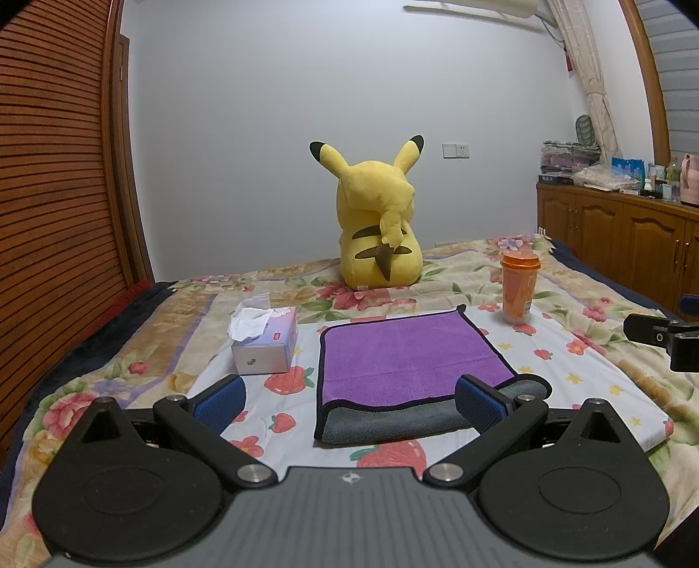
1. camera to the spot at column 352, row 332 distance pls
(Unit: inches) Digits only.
24.4
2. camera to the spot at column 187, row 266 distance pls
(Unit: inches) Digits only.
72.0
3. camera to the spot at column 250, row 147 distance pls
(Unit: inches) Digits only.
63.6
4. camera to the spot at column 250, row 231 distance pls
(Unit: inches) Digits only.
70.5
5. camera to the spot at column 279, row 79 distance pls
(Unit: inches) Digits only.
58.5
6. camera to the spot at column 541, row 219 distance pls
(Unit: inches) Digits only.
72.8
